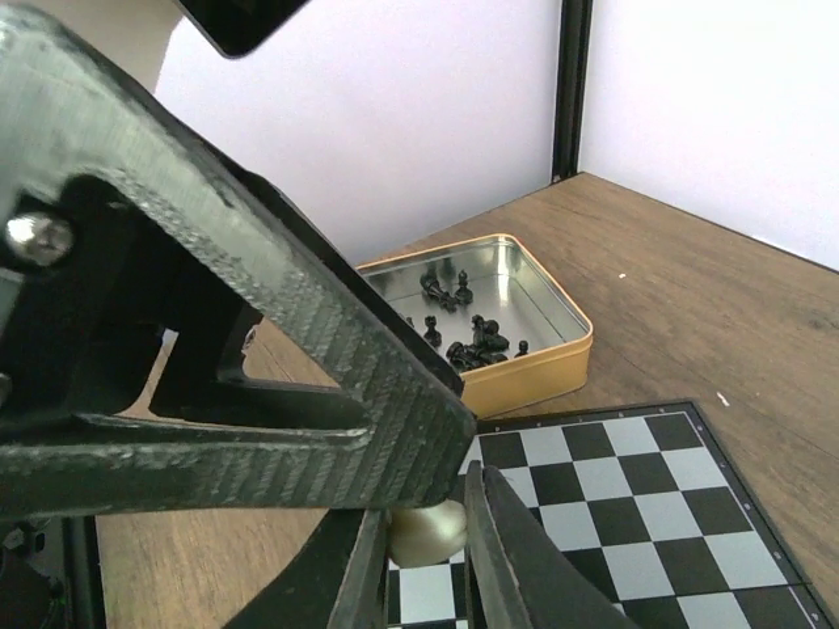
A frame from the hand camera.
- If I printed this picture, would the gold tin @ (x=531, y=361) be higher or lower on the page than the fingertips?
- higher
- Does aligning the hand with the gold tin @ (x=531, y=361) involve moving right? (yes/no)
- yes
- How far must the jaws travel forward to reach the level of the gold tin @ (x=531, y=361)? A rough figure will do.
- 27 cm
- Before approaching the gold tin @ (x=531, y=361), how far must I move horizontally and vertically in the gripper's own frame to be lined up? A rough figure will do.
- 8 cm right, 13 cm down
